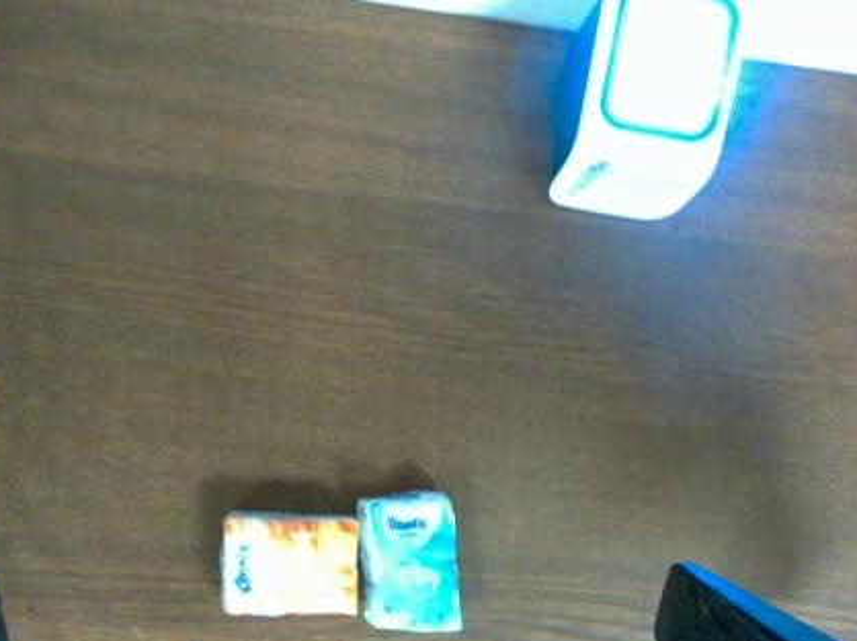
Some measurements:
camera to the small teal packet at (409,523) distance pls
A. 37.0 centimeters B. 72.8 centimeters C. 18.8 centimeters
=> A. 37.0 centimeters
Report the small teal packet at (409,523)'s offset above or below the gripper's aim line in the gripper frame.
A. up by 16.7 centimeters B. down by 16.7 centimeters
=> B. down by 16.7 centimeters
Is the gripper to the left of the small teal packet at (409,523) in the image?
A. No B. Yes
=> B. Yes
